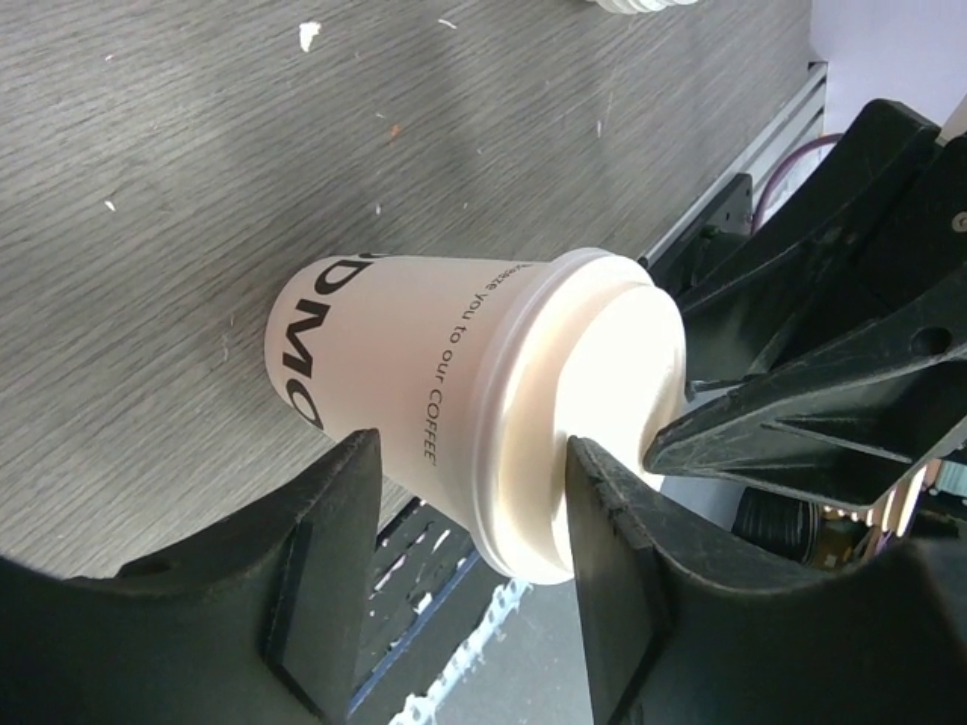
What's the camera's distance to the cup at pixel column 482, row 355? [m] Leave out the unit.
0.146

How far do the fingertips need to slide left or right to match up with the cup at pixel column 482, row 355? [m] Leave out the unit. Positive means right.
0.003

